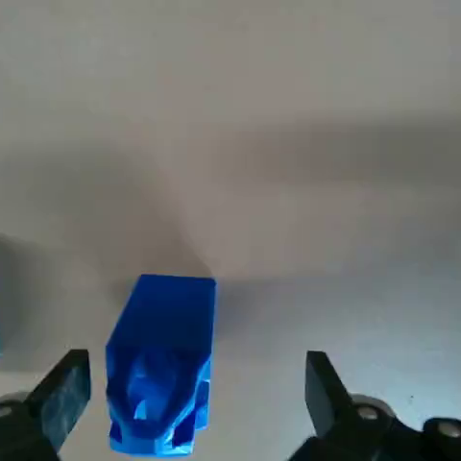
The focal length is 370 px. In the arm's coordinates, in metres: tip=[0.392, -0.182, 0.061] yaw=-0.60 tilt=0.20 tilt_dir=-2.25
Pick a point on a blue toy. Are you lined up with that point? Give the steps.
Blue toy: pixel (160, 364)
Spot straight below the gripper: (199, 356)
Gap right in the picture ≈ -0.016 m
Gap up in the picture ≈ 0.000 m
Picture right, in the arm's axes = (cos(yaw), sin(yaw)) = (cos(-0.60), sin(-0.60)) = (0.825, -0.565)
Picture up, in the arm's axes = (-sin(yaw), cos(yaw)) = (0.565, 0.825)
Move = gap right × picture right + gap up × picture up = -0.016 × (0.825, -0.565) + 0.000 × (0.565, 0.825) = (-0.013, 0.009) m
Target = tip + move = (0.392, -0.182) + (-0.013, 0.009) = (0.379, -0.173) m
Distance to move = √((-0.013)² + 0.009²) = 0.016 m
Lined up (within 0.02 m)? 0.016 < 0.02, so yes
